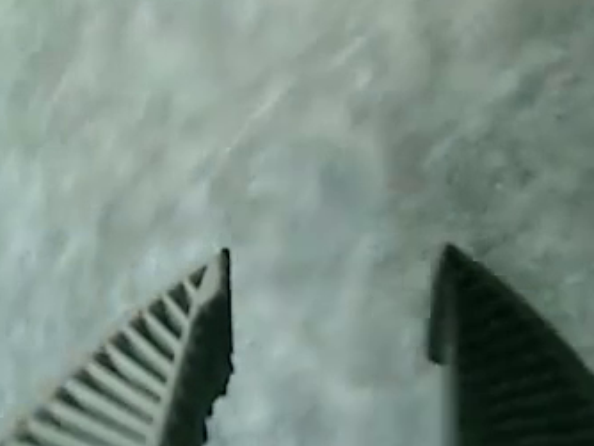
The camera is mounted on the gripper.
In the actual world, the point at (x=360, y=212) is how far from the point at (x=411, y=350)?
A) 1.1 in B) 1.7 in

A)

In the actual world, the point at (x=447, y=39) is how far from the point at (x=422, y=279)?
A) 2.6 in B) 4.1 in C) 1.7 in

C)

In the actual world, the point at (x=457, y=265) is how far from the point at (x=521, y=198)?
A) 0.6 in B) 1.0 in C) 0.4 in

B)

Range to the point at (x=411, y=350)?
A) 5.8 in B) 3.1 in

A)

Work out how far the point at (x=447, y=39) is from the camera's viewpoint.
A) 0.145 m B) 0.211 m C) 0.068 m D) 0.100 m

A)

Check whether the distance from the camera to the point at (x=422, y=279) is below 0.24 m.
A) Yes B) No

A)

